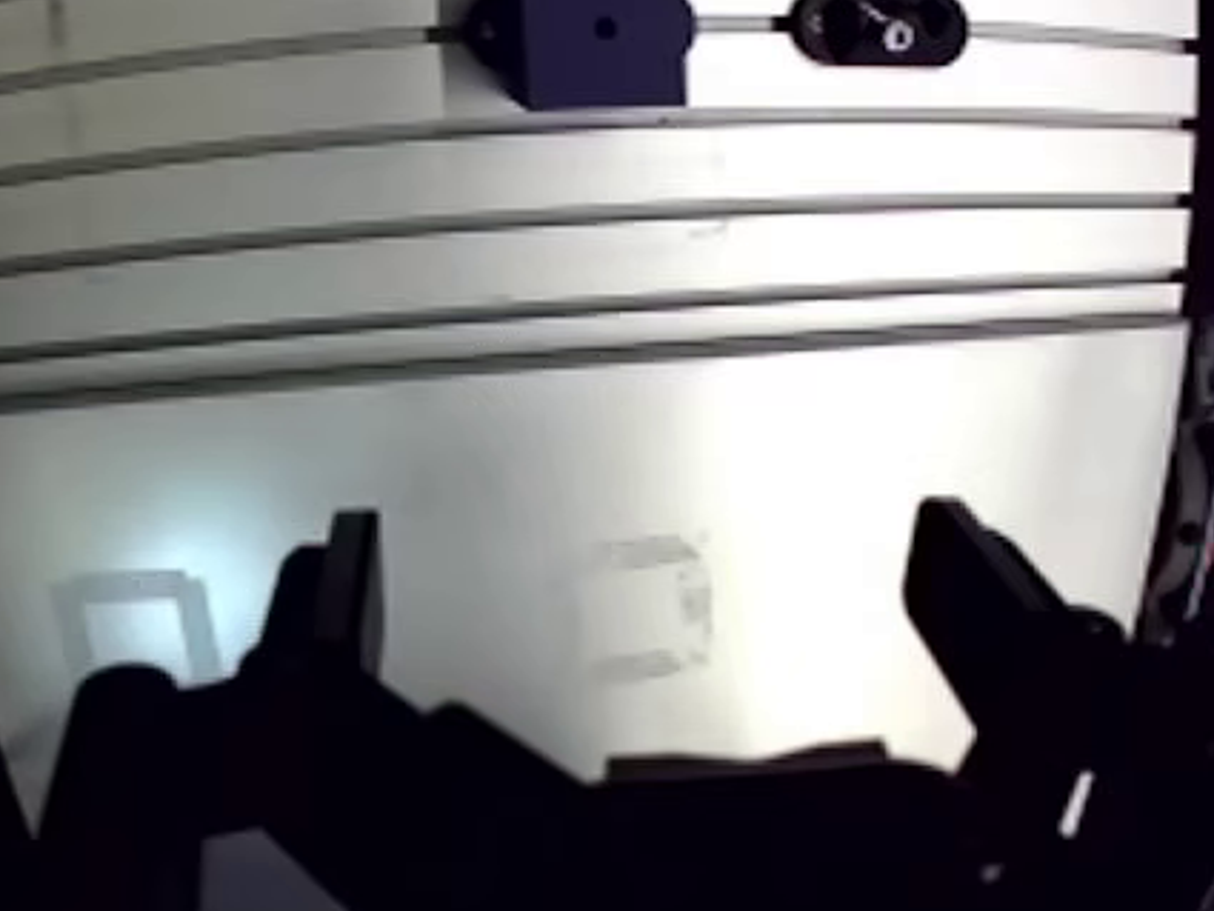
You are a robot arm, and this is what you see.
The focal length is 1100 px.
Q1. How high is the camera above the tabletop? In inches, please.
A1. 22.4

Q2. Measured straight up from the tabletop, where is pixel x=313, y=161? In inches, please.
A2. 0.0

